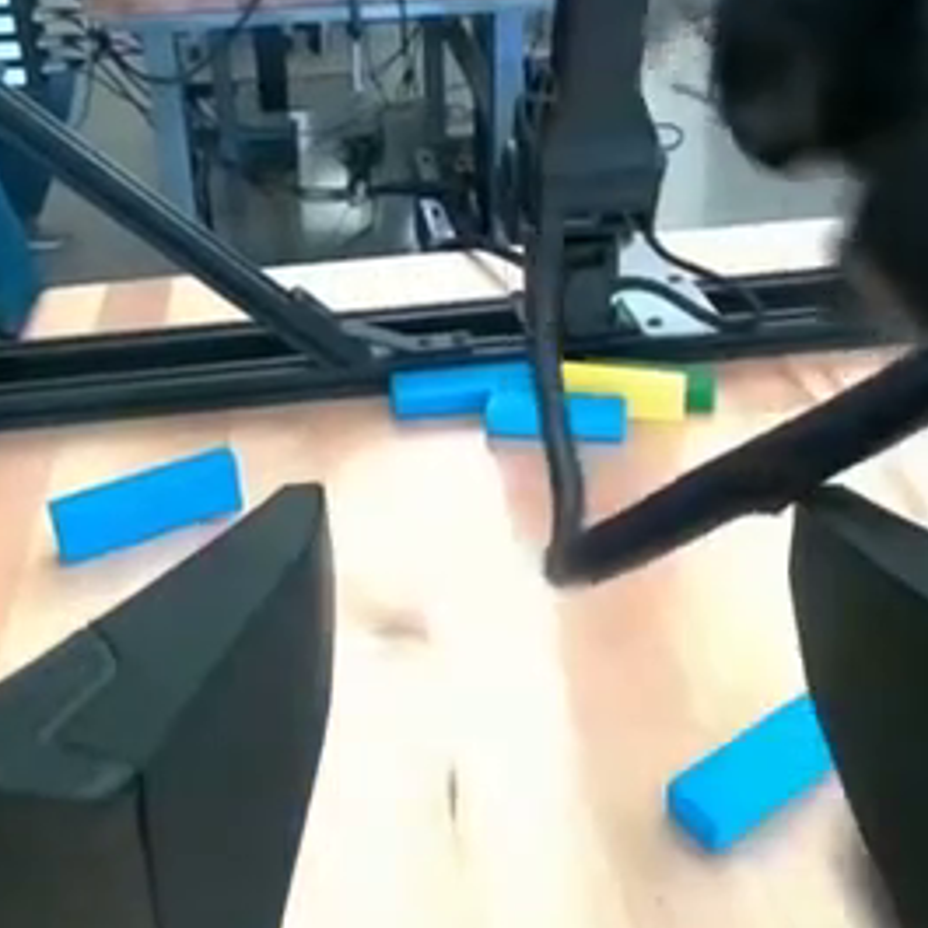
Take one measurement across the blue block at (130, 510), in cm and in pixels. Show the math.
True size ≈ 8.6 cm
Opposite edges: (59, 533), (236, 477)
Apparent size = √((236 − 59)² + (533 − 477)²) = 186 px
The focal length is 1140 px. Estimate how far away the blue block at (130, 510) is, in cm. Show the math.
Distance = focal length × true size ÷ apparent size = 1140 × 8.6 ÷ 186 = 52.7 cm
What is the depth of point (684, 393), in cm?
62.9
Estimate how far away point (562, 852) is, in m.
0.391
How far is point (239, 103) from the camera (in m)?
3.223
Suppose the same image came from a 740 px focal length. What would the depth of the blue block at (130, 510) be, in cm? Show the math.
Distance = focal length × true size ÷ apparent size = 740 × 8.6 ÷ 186 = 34.2 cm
